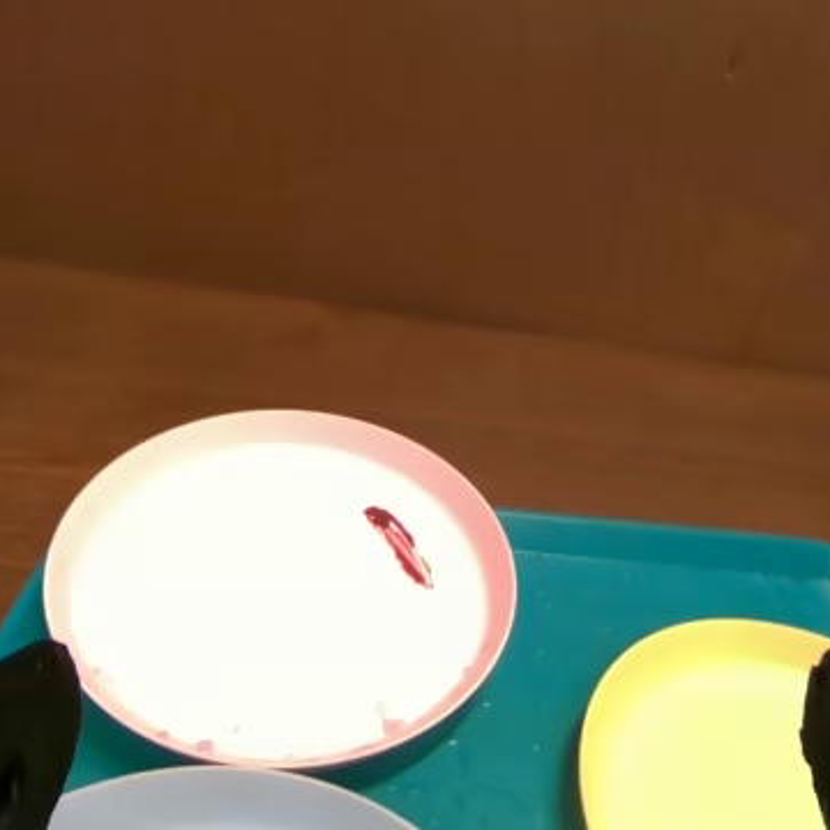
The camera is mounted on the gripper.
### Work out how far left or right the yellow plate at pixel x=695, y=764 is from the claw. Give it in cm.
9.5 cm right.

